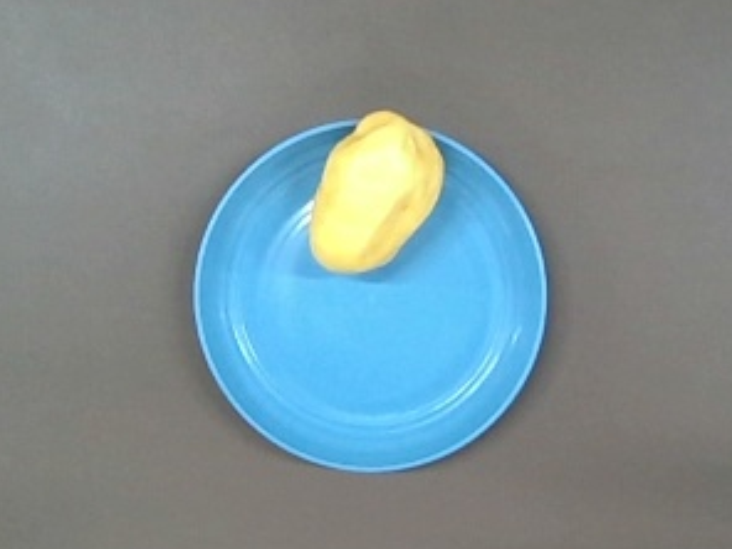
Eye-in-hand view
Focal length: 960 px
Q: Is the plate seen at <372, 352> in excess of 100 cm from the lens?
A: Nope.
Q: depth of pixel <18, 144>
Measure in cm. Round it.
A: About 58 cm.
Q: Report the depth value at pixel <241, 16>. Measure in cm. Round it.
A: About 57 cm.
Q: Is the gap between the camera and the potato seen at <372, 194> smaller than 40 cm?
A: Nope.
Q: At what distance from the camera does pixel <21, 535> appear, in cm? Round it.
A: About 58 cm.
